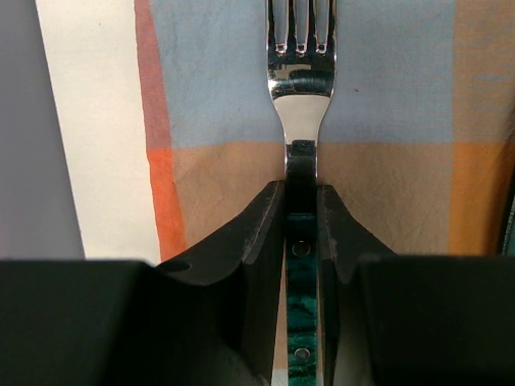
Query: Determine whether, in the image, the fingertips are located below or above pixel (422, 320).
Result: above
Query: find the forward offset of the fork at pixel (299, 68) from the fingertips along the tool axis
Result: roughly 0.9 inches
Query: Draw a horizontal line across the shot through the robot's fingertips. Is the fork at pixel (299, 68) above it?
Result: yes
